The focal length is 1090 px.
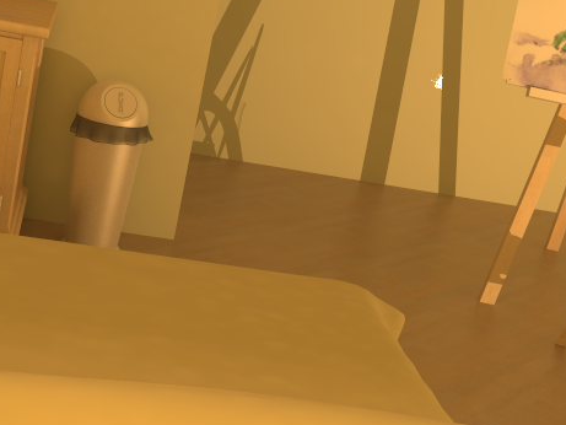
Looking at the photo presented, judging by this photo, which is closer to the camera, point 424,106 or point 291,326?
point 291,326

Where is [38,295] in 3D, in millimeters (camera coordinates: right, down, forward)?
(-400, 135, 1781)

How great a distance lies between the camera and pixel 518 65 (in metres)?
3.61

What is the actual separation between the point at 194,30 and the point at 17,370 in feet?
7.07

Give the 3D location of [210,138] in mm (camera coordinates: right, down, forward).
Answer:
(-336, -345, 5039)

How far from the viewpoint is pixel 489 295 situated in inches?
146

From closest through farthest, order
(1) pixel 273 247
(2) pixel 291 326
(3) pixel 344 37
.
(2) pixel 291 326 → (1) pixel 273 247 → (3) pixel 344 37

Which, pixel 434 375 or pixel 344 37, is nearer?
pixel 434 375

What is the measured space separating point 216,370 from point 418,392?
0.32m

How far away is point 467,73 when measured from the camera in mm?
5158

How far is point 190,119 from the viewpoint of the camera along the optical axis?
3.58 m

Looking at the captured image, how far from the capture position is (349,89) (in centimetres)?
508

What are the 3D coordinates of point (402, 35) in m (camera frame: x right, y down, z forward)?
(0.55, -0.83, 5.05)

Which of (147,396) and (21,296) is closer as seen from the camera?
(147,396)

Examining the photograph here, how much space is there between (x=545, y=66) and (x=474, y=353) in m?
1.02

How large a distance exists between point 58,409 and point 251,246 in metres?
2.51

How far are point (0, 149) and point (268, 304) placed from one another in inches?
45.0

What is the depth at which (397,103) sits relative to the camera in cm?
514

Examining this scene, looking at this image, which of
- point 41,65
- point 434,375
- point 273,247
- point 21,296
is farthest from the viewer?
point 273,247

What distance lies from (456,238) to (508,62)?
3.53ft

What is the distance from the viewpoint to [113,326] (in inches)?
67.8

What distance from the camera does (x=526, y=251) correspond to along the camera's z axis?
4539mm

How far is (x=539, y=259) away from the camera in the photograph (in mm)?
4446
